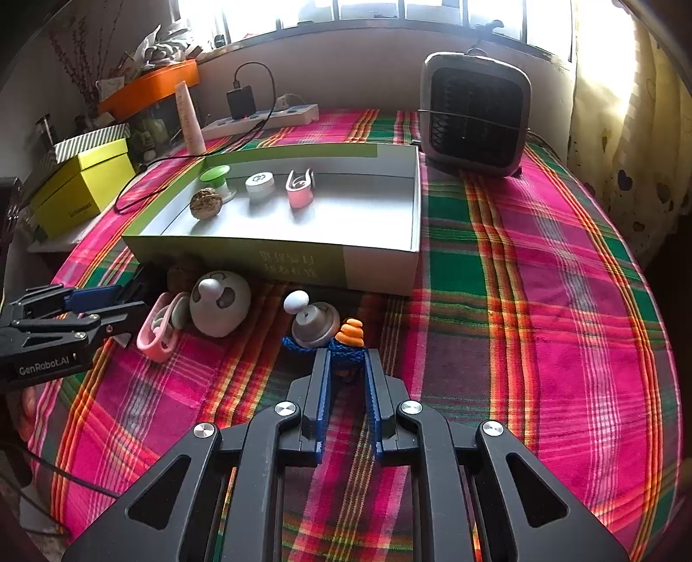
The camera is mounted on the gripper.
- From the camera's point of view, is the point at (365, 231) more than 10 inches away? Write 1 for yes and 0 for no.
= 0
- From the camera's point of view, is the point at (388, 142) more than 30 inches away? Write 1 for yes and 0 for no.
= 0
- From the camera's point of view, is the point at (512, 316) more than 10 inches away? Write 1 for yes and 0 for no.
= 0
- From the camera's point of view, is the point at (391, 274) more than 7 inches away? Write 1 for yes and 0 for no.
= 0
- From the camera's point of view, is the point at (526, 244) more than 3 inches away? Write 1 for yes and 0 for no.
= 1
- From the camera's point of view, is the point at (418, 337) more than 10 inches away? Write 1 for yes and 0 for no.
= 0
